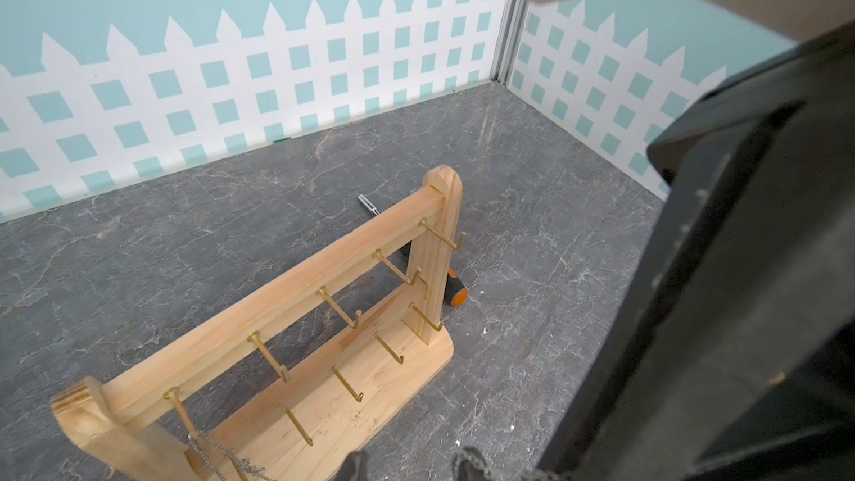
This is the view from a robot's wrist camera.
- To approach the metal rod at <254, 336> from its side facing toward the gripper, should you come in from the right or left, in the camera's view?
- Right
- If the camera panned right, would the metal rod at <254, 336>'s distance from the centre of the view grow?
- Yes
